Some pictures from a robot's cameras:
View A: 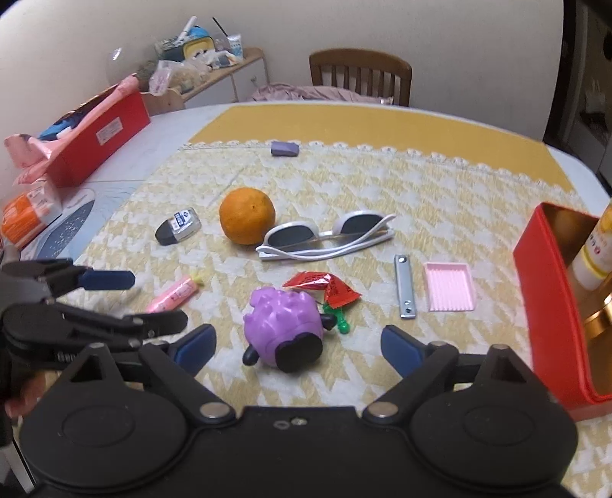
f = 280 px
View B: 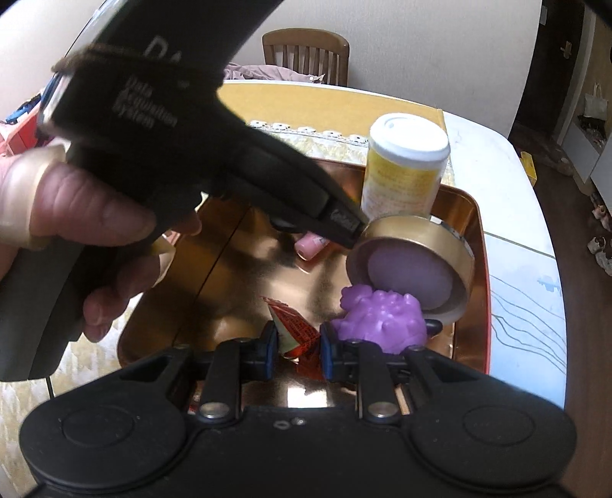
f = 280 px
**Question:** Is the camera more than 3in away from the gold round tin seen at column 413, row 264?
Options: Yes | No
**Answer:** Yes

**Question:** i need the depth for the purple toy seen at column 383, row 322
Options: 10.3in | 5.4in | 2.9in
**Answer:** 5.4in

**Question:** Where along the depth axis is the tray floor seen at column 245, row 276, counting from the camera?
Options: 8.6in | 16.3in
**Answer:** 8.6in

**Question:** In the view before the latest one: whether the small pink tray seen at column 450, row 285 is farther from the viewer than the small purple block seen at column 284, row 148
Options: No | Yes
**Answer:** No

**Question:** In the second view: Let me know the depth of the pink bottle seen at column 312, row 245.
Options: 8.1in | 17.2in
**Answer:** 8.1in

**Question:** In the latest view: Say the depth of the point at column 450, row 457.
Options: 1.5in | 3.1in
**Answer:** 1.5in

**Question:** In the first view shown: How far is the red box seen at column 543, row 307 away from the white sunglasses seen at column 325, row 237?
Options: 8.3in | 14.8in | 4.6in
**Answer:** 8.3in

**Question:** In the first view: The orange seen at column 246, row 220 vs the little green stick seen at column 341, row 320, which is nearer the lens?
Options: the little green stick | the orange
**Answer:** the little green stick

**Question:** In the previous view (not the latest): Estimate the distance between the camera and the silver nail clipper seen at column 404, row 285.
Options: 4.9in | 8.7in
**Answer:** 8.7in

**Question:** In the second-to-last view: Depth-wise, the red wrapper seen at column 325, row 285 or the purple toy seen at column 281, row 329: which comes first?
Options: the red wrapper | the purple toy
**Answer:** the purple toy

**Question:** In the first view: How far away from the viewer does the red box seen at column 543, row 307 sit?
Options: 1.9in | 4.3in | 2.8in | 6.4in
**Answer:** 6.4in

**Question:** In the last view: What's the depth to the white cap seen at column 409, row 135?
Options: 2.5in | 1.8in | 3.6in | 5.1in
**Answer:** 5.1in

